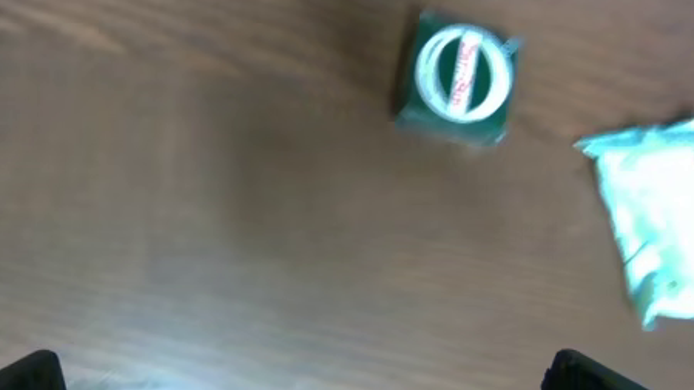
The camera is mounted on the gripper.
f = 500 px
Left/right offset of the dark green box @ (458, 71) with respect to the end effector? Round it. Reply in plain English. Seen from the wrist camera, the dark green box is offset from the fingertips by 4 in to the right.
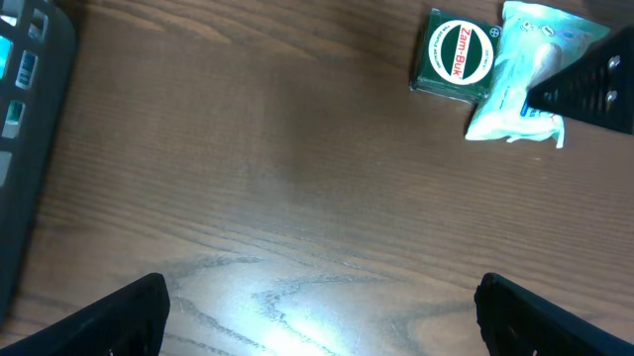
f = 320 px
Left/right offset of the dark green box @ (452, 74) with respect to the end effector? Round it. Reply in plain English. Seen from the wrist camera, the dark green box is offset from the fingertips by 4 in to the right.
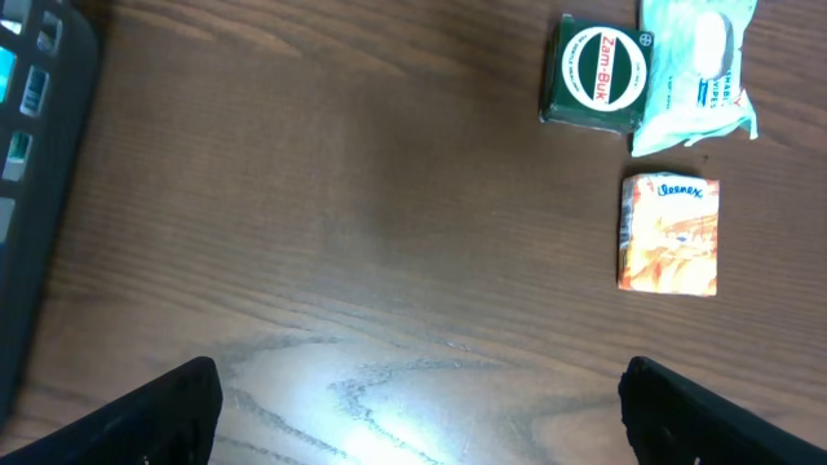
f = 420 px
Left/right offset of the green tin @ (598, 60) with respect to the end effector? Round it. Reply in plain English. Seen from the wrist camera, the green tin is offset from the fingertips by 5 in to the right.
